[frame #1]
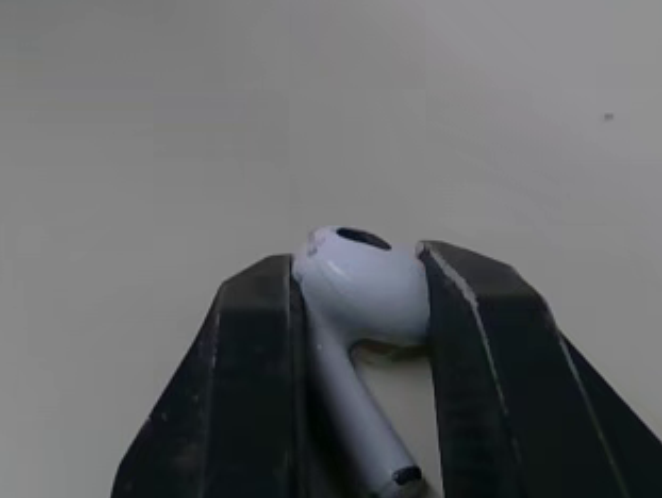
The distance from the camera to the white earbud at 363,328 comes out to 94 millimeters.
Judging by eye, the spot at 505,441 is 67 millimeters from the camera.
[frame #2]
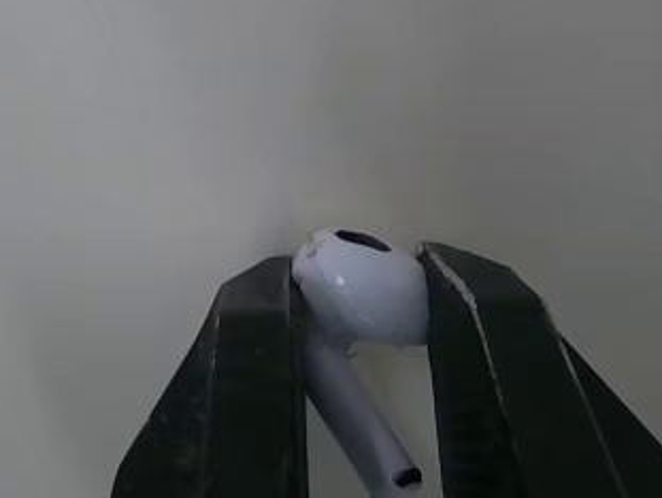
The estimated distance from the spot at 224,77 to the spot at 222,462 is 50 millimeters.
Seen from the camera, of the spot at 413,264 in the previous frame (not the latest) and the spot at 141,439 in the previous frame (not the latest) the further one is the spot at 413,264 in the previous frame (not the latest).
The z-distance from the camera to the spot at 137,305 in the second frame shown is 106 millimeters.
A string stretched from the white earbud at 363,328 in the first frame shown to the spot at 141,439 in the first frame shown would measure 32 millimeters.
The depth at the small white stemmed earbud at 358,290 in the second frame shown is 91 millimeters.
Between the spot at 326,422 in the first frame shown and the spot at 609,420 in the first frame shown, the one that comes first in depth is the spot at 609,420 in the first frame shown.
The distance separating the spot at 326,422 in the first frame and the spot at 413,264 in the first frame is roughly 21 millimeters.
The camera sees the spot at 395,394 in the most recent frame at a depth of 100 millimeters.
